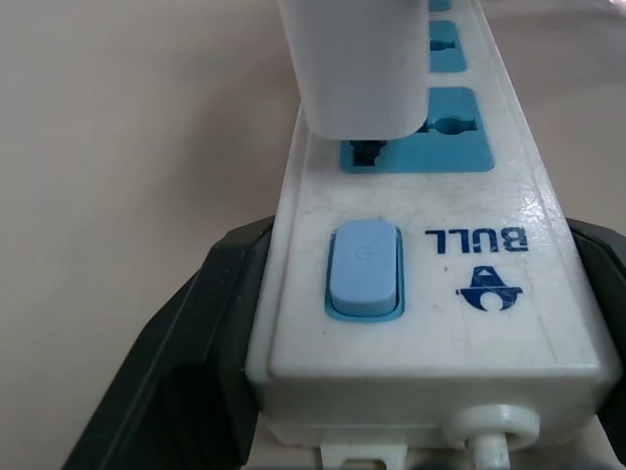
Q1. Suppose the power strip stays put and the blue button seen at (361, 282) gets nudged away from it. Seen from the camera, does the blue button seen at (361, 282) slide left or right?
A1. Left

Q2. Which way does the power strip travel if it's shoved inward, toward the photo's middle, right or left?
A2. Left

